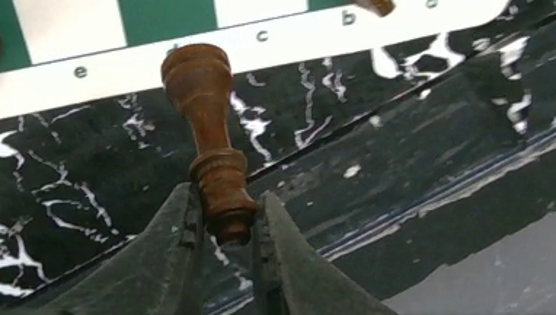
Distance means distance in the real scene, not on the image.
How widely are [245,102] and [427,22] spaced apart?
8.6cm

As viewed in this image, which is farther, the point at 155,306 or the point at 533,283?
the point at 533,283

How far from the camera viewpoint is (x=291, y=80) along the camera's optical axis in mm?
274

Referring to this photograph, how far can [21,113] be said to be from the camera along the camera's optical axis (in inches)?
9.71

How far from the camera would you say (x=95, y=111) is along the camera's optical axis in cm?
25.6

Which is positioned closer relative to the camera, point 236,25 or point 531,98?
point 236,25

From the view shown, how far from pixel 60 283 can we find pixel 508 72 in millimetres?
238

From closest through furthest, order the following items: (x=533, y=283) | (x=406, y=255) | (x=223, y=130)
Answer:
1. (x=223, y=130)
2. (x=406, y=255)
3. (x=533, y=283)

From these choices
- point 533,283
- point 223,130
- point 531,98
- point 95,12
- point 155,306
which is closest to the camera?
point 155,306

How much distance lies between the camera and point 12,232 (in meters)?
0.279

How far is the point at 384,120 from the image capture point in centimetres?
30.2

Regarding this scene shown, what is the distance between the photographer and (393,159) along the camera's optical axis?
0.317 meters

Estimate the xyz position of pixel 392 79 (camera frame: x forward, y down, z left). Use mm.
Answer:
(288, -36, -51)

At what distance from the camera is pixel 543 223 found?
0.370m

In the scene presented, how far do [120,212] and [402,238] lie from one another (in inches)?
5.96

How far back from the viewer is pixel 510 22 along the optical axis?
28.8cm

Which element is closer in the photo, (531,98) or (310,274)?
(310,274)

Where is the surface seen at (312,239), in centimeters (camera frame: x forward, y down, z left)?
(33.3, 4.2, -1.7)

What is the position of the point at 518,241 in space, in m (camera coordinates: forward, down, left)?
(0.373, 0.048, -0.138)

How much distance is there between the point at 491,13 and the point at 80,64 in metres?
0.178

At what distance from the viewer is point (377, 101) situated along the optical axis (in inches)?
11.52

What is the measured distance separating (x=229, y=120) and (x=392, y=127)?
81mm

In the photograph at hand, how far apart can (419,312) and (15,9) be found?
0.283m
